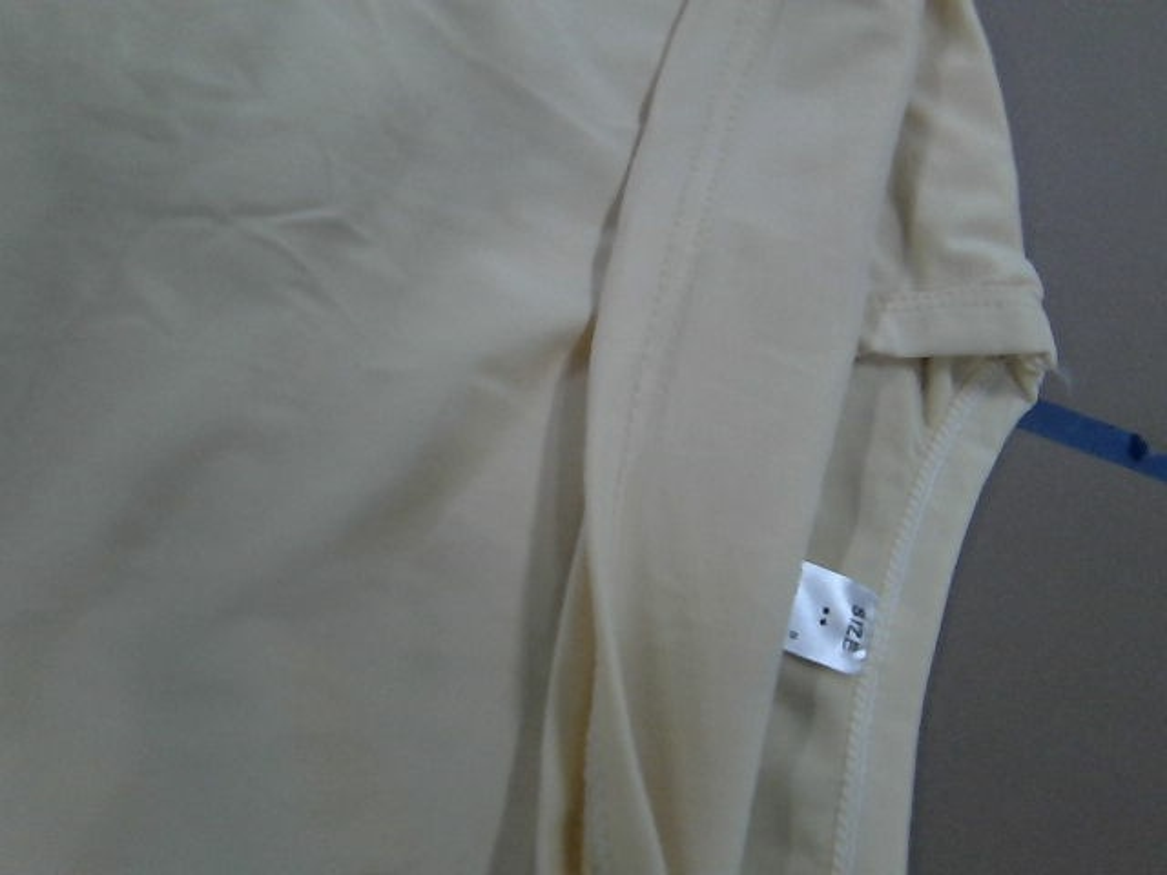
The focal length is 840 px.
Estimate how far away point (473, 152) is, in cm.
20.6
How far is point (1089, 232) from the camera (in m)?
0.24
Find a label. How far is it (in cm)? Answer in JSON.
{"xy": [832, 618], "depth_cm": 19.1}
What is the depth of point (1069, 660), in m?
0.20
